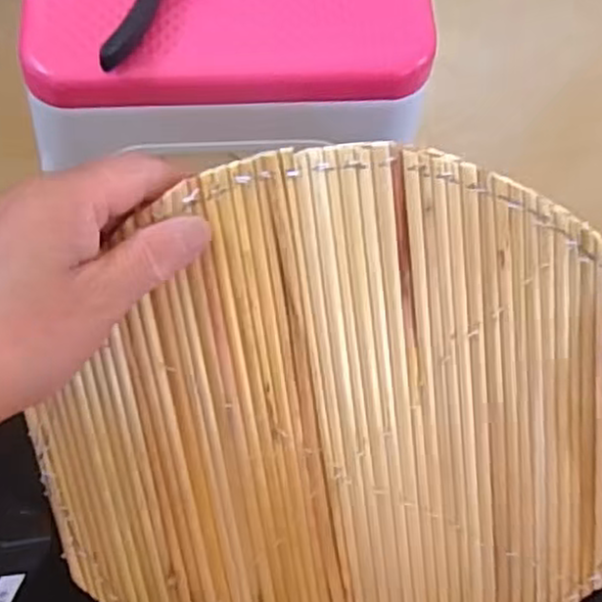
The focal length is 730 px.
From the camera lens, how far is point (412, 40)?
474mm

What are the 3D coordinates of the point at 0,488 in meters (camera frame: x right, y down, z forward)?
(-0.126, 0.079, 0.287)

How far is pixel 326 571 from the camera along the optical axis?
1.096ft

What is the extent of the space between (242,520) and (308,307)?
4.14 inches

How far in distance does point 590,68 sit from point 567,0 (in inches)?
4.31

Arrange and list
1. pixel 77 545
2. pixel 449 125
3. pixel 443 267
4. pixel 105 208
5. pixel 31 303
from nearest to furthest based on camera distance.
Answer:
pixel 31 303 → pixel 105 208 → pixel 443 267 → pixel 77 545 → pixel 449 125

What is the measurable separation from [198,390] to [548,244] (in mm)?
148

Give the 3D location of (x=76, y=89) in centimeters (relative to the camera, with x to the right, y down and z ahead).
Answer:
(-13.9, -12.9, 44.5)

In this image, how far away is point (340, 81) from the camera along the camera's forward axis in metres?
0.476

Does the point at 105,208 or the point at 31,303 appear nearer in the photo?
the point at 31,303

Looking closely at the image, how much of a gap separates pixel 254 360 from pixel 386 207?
80 millimetres

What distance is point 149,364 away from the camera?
300 mm

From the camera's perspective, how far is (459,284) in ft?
0.966

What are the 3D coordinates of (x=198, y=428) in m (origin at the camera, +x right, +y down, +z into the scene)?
(-0.046, 0.056, 0.310)

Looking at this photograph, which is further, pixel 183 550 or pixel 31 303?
pixel 183 550

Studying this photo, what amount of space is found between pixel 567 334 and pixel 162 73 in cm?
28.0

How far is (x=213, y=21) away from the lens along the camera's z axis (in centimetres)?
46.3

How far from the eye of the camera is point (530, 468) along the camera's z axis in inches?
12.66

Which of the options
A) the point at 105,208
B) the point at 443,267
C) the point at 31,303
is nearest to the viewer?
the point at 31,303

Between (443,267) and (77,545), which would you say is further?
(77,545)

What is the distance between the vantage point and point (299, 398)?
308 mm

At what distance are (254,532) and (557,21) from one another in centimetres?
97.1

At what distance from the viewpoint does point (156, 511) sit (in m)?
0.323
